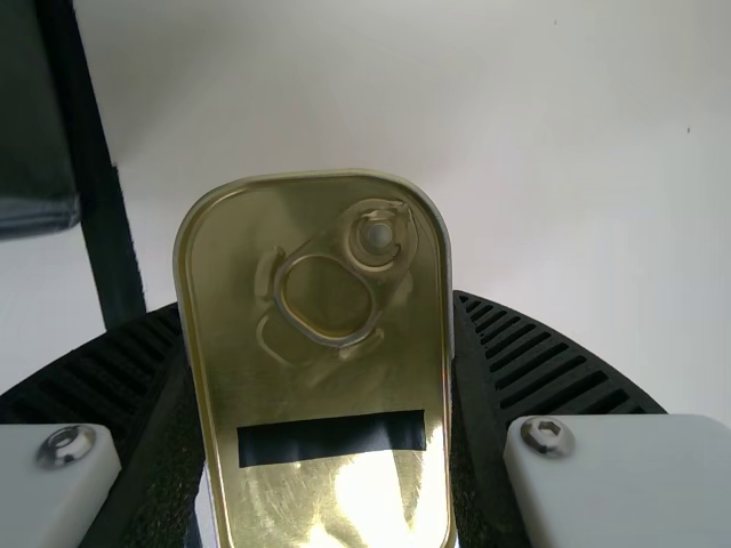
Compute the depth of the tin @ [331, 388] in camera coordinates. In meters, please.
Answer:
0.092
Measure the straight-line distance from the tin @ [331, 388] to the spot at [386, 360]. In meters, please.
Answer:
0.013
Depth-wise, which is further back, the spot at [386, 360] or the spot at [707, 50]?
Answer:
spot at [707, 50]
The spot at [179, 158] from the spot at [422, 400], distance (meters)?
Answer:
0.153
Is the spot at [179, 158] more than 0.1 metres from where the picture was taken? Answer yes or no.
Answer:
Yes
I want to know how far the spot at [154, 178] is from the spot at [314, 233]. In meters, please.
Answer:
0.133
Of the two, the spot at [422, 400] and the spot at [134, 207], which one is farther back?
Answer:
spot at [134, 207]
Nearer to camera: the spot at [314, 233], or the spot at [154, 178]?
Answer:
spot at [314, 233]
